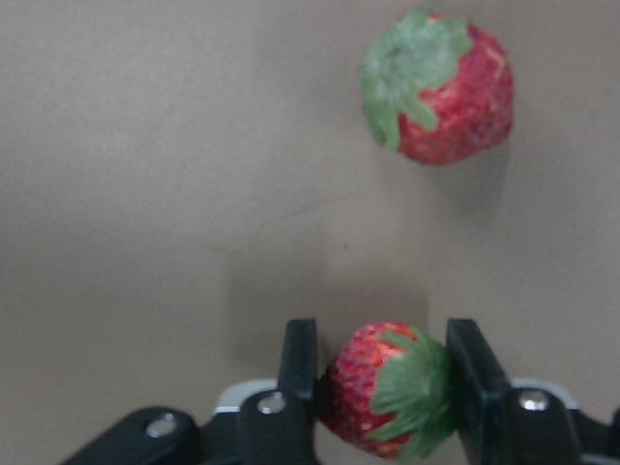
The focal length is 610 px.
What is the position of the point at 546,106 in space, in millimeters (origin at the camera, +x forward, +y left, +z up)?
(142, -57, 30)

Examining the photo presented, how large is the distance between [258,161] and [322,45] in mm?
31

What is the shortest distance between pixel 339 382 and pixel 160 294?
51 mm

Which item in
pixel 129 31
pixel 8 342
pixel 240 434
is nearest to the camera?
pixel 240 434

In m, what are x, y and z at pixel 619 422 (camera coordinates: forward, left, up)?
(0.104, -0.054, -0.033)

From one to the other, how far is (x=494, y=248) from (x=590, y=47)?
0.174 feet

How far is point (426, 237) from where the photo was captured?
5.93 inches

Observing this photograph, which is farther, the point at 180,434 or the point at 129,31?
the point at 129,31

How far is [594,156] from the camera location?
0.146 meters

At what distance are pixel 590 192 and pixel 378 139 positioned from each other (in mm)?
61

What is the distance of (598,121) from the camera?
0.143 metres

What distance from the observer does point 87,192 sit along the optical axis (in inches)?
5.77

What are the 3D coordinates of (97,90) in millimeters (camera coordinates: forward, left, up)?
(140, 48, 33)

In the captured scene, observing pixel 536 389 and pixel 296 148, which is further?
pixel 296 148

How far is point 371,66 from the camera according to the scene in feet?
0.405

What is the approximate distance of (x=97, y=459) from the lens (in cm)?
10.0

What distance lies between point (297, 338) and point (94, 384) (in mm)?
56

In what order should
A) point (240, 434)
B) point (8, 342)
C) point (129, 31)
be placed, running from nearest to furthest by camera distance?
point (240, 434)
point (129, 31)
point (8, 342)

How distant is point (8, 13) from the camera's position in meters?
0.135

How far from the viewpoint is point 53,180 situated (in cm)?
14.6

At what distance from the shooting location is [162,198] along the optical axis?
14.7 cm

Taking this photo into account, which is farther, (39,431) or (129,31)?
(39,431)

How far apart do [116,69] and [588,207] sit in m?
0.118
